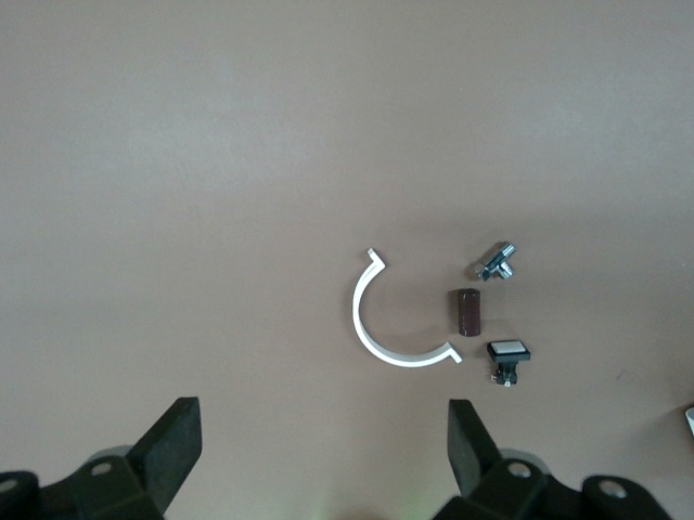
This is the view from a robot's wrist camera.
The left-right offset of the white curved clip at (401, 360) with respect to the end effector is 8.2 centimeters to the right.
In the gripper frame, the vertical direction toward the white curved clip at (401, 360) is down.
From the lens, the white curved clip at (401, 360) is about 59.3 centimeters away.
